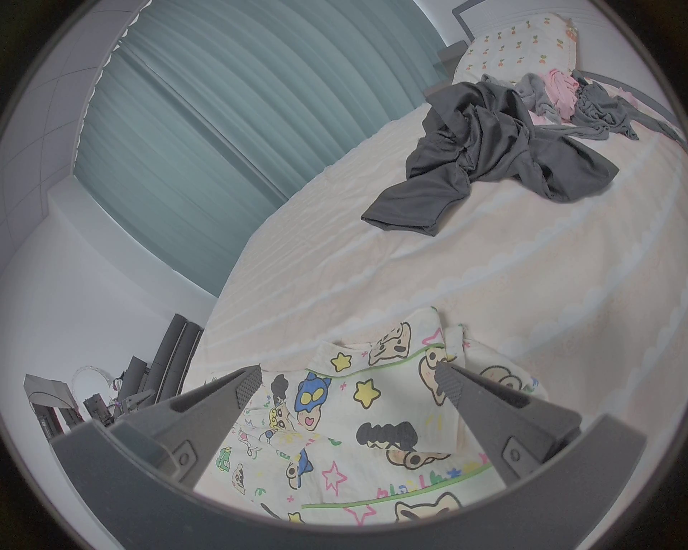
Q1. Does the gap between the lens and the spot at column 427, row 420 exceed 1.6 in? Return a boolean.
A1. true

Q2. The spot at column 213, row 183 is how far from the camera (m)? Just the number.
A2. 1.220

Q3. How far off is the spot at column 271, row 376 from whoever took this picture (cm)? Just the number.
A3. 22.8

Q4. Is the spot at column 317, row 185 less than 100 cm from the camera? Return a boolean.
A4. true

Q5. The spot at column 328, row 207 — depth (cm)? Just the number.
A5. 53.3

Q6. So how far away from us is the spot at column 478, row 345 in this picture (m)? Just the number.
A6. 0.117

